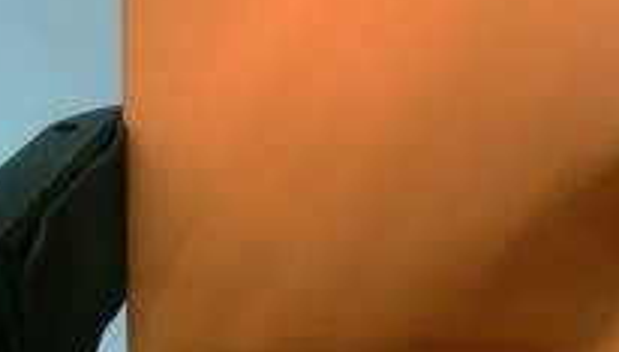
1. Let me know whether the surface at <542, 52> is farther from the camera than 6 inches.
No
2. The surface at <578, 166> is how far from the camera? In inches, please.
Roughly 3.2 inches
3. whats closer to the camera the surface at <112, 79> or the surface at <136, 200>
The surface at <136, 200>
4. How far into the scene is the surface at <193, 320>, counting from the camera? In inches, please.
Roughly 3.4 inches
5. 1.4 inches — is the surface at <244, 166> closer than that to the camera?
No
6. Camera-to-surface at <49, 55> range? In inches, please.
Roughly 7.8 inches
